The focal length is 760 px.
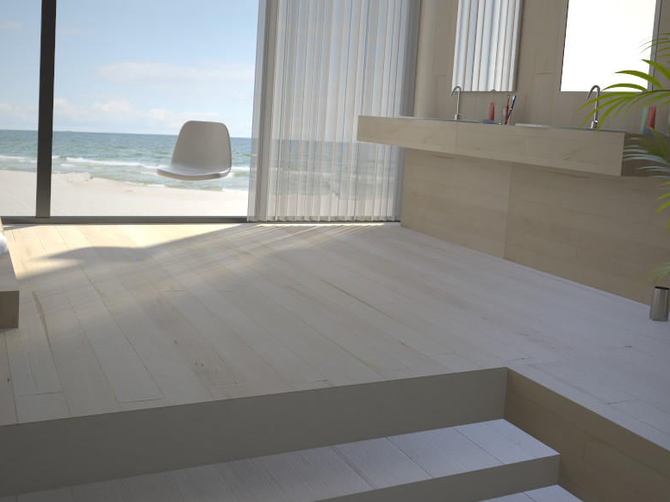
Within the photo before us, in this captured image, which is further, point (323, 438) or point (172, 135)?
point (172, 135)

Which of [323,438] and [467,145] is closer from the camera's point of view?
[323,438]

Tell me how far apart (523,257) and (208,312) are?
2.04m

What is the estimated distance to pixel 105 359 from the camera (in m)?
2.33

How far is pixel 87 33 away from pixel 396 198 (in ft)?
34.5

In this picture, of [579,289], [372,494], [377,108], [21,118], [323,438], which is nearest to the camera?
[372,494]

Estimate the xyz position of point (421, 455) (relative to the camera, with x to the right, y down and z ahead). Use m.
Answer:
(0.25, 0.58, 2.20)

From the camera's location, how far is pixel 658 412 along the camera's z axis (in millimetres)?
2150

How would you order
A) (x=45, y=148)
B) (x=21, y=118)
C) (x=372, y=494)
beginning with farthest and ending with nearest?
(x=21, y=118) > (x=45, y=148) > (x=372, y=494)

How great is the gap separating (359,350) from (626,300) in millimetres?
1615

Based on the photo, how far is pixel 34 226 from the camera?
452 cm

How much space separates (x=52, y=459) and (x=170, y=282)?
1.48m

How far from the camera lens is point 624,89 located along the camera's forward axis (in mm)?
3700

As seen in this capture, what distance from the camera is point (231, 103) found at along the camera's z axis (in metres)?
15.0

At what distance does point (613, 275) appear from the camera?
3.64m

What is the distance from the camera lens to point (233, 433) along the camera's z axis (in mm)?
2094

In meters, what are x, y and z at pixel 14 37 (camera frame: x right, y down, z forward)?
(-5.70, -3.80, 13.57)

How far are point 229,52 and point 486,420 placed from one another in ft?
43.7

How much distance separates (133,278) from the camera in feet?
11.1

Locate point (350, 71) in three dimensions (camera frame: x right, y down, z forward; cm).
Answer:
(11, -124, 519)

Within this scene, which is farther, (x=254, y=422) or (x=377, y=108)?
(x=377, y=108)

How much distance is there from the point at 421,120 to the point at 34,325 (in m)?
2.57

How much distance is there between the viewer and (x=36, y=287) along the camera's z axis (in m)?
3.13
